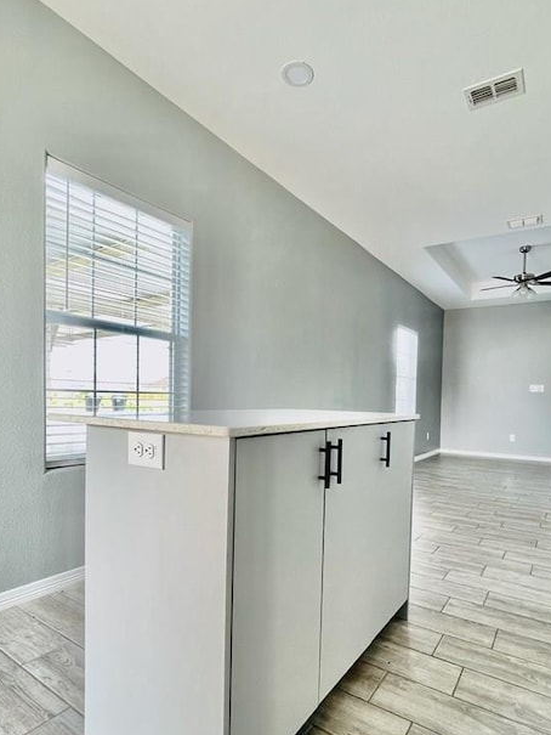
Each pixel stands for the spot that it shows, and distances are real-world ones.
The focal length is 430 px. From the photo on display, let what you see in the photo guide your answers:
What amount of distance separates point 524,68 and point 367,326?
3155 mm

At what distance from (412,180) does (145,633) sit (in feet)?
12.4

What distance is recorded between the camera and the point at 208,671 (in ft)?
2.83

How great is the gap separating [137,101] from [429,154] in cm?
203

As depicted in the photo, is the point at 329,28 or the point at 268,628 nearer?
the point at 268,628

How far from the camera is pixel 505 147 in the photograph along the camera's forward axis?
10.3 feet

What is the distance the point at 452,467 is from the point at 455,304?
3082 millimetres

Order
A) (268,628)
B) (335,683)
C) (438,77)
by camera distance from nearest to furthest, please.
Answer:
1. (268,628)
2. (335,683)
3. (438,77)

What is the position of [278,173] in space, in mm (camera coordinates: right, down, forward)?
(36, -1581, 3723)

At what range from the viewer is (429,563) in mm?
2544

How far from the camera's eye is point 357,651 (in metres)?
1.42

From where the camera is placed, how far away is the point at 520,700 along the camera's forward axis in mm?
1331

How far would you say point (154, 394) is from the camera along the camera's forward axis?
9.04 ft

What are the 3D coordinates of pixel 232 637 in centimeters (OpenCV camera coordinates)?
(-9, 58, 87)

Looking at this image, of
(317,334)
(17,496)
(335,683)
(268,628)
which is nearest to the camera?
(268,628)

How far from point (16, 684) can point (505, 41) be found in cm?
355

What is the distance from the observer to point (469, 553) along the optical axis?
2696mm

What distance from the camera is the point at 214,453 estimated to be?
0.89 meters

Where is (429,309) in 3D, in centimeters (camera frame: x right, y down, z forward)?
(272, -99, 756)

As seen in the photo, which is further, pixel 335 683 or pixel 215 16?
pixel 215 16

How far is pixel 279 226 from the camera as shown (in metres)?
3.88

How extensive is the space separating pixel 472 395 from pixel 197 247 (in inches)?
259
